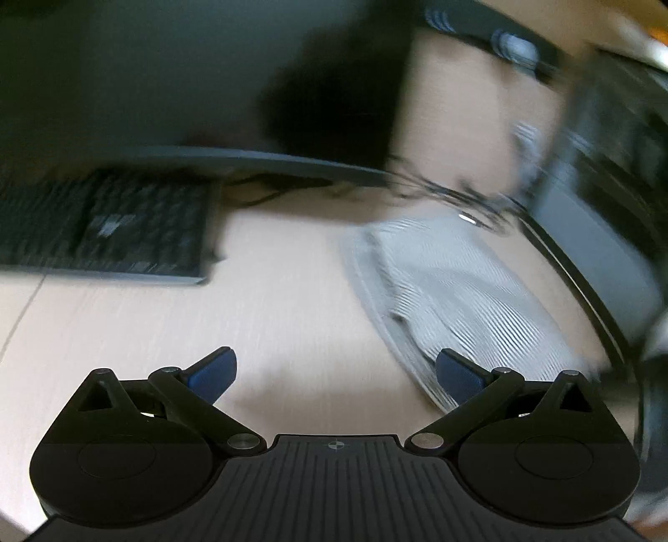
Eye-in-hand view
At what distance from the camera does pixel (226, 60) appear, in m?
0.217
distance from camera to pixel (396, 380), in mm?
243
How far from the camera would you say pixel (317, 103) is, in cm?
25.3
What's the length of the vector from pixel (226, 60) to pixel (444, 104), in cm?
36.5
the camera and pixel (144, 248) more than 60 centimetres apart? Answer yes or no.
no
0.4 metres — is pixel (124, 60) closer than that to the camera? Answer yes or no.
yes
